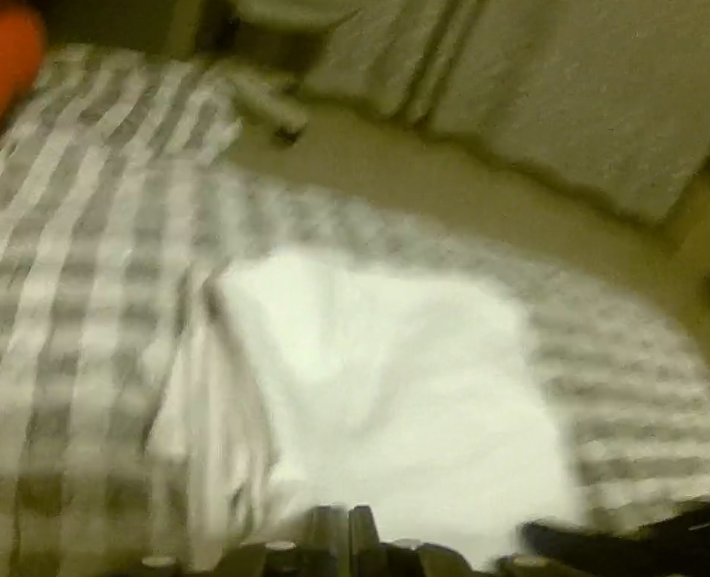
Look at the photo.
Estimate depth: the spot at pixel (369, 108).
185.1 centimeters, roughly.
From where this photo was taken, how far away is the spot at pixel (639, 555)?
Depth: 17.1 centimeters.
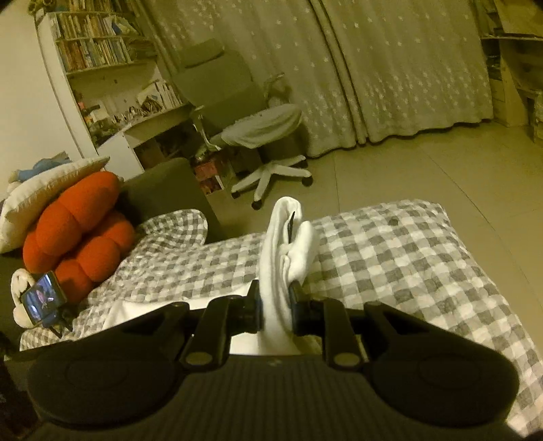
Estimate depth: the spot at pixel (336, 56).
132.0 centimeters, roughly.
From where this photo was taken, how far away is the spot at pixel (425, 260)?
Depth: 24.0 centimeters.
